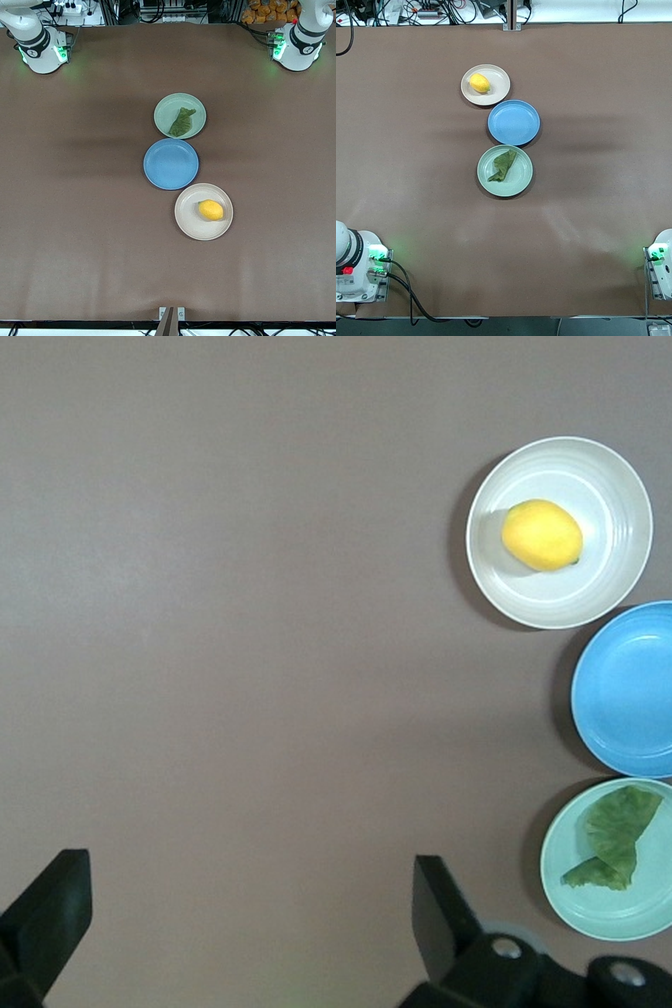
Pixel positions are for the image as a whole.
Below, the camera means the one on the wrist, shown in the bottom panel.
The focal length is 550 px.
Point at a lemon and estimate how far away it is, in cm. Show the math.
Pixel: (540, 536)
Edge pixels: (505, 517), (579, 554)
Span in pixels = sqrt((579 - 505)**2 + (554 - 517)**2) = 83 px
True span ~ 8.1 cm
Depth = focal length * true span / span in pixels = 550 * 8.1 / 83 = 53.7 cm
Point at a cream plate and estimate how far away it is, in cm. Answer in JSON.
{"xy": [614, 578], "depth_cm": 58.5}
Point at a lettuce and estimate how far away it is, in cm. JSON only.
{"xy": [611, 837], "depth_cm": 62.8}
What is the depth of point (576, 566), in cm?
58.9
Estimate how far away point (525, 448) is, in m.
0.559
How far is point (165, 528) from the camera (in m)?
0.589
